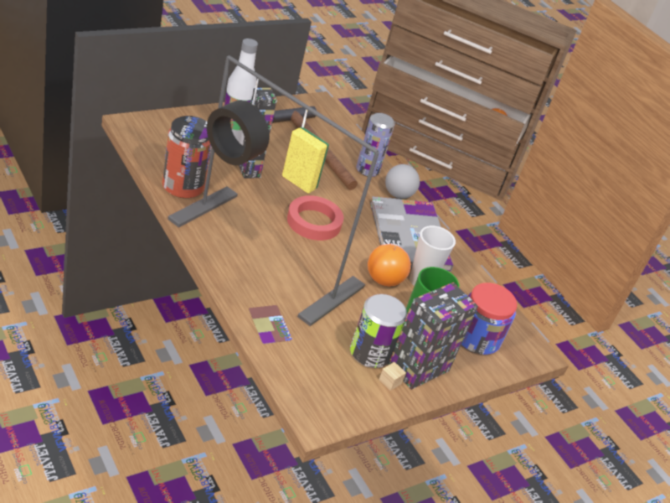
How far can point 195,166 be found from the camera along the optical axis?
178.0 cm

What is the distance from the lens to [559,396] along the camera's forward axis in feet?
8.931

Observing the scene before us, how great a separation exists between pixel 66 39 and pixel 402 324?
1416 millimetres

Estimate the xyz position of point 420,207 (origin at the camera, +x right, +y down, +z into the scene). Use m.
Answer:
(0.177, -0.091, 1.953)

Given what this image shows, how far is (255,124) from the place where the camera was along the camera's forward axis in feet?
5.242

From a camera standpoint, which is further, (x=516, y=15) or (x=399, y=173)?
(x=516, y=15)

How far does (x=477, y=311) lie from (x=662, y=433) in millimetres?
1338

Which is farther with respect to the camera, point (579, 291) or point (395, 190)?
point (579, 291)

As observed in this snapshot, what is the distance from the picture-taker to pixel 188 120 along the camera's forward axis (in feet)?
5.840

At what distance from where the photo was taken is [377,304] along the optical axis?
5.105ft

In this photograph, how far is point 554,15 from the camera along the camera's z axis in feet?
15.745

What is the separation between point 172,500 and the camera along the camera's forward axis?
218.1cm

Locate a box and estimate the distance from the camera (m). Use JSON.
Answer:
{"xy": [433, 334], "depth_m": 1.495}

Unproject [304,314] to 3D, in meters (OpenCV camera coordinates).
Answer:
(-0.053, 0.110, 1.642)

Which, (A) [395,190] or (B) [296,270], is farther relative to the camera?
(A) [395,190]

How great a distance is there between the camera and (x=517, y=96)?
3.122 m

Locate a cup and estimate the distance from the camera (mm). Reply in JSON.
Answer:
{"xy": [431, 250], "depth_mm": 1711}

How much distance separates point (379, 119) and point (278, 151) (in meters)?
0.233

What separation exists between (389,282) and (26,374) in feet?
3.625
